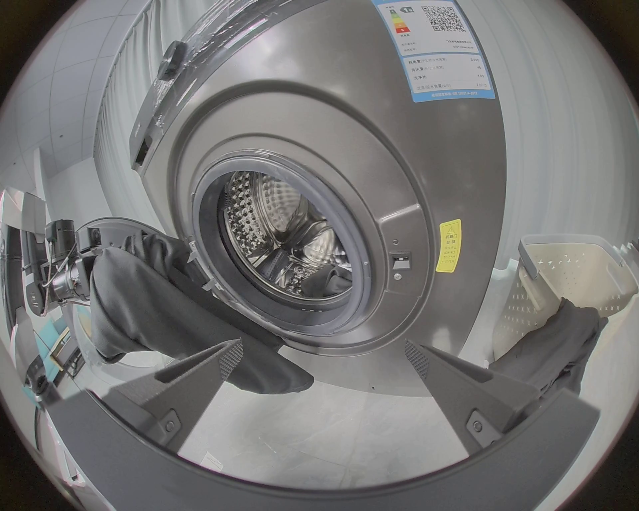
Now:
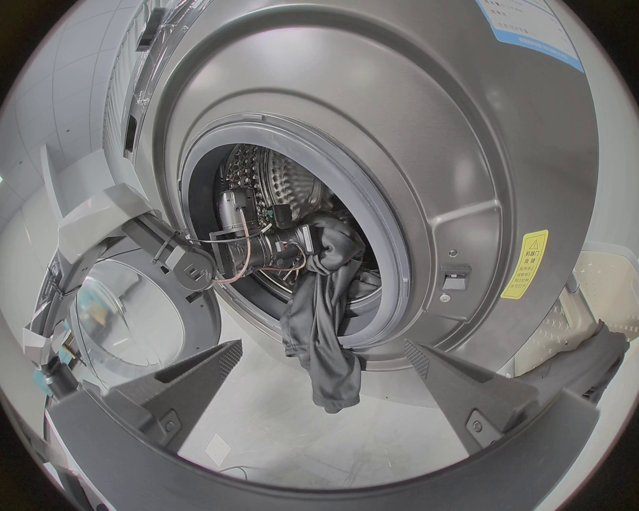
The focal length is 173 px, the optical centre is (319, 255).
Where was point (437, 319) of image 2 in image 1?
[397, 297]
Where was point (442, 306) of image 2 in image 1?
[397, 284]
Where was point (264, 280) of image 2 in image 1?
[258, 283]
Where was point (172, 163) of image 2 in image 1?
[185, 179]
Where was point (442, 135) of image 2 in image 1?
[377, 168]
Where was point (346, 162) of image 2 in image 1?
[321, 186]
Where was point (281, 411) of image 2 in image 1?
[275, 411]
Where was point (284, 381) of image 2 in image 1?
hidden
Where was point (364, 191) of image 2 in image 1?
[333, 204]
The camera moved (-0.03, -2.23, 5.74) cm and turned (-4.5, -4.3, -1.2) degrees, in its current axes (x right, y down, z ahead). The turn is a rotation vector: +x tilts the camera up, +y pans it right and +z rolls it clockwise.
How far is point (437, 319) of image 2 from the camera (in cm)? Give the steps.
Same point in image 1: (397, 297)
Lens distortion: too large to triangulate
Depth ≈ 13.3 cm
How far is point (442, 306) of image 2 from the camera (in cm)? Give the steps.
Same point in image 1: (397, 284)
Lens distortion: too large to triangulate
Depth ≈ 12.3 cm
